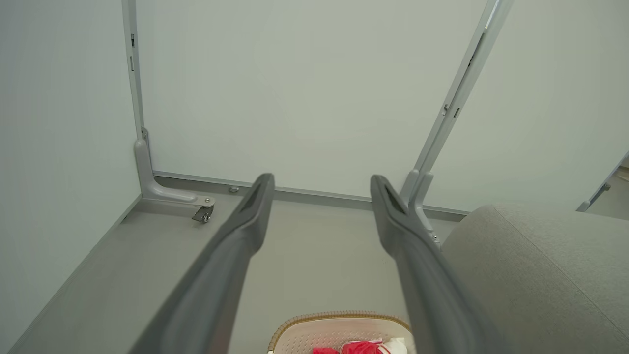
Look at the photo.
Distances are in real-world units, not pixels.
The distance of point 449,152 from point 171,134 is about 98.7cm.
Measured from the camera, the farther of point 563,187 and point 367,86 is point 563,187.
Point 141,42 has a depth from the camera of 62.4cm.
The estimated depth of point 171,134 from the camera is 76.0cm.
